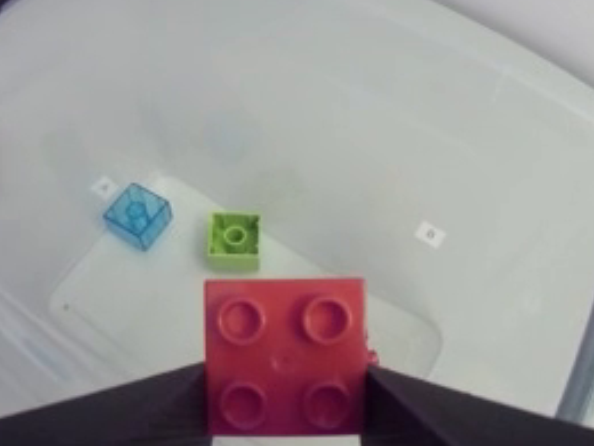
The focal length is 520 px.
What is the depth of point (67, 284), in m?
0.320
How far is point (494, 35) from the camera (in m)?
0.473
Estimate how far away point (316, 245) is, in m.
0.327
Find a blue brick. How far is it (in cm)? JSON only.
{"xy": [135, 216], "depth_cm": 32.7}
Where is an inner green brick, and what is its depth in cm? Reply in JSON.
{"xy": [238, 236], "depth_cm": 32.4}
